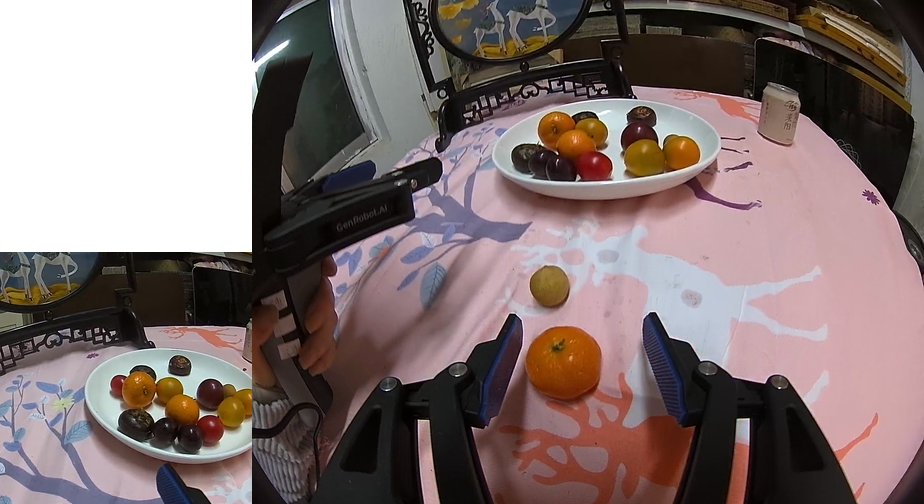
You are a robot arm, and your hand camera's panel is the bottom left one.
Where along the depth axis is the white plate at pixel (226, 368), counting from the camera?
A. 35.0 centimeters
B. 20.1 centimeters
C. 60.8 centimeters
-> A
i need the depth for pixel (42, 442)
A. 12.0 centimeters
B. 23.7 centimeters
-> B
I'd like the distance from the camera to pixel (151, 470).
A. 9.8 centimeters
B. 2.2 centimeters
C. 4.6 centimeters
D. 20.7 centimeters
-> D
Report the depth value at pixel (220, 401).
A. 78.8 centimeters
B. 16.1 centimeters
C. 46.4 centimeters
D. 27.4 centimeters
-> D
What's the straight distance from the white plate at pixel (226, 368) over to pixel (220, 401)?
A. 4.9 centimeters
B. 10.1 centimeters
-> B
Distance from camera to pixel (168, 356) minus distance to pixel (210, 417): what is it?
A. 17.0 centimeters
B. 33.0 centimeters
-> A
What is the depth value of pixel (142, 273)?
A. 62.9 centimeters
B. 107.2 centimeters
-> B
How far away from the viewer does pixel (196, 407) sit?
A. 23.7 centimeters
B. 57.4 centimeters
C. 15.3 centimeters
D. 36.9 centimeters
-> A
